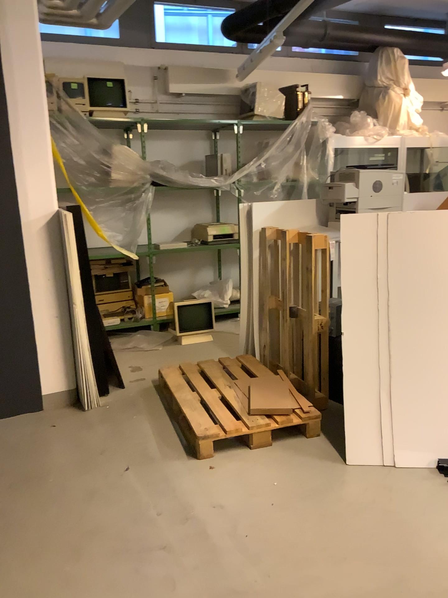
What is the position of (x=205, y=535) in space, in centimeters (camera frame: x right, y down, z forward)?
(-8, 109, 222)

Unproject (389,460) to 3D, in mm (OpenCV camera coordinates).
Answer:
(913, 918, 2719)

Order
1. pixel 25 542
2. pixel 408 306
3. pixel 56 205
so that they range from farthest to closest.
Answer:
pixel 56 205 → pixel 408 306 → pixel 25 542

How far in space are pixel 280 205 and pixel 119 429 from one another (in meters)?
2.09

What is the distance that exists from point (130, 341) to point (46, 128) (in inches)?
90.8

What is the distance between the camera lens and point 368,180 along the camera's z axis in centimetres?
376

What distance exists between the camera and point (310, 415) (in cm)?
308

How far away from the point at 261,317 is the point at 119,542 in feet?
7.52

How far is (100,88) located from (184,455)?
359 cm

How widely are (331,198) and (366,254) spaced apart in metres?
1.18

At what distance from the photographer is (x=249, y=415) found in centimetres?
305

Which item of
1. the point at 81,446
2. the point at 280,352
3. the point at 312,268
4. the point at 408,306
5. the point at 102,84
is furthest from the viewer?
the point at 102,84

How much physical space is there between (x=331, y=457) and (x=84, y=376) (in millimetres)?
1779

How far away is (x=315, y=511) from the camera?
2.34m

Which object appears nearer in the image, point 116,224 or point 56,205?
point 56,205

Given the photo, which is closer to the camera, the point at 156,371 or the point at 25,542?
the point at 25,542

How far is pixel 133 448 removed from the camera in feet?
9.79

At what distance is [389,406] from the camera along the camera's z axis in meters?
2.78

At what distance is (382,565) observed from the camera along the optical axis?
2010 mm

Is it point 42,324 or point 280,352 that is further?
point 280,352

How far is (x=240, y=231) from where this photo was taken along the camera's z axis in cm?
401

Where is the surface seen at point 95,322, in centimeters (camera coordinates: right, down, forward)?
(-91, 21, 354)

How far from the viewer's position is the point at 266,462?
277cm
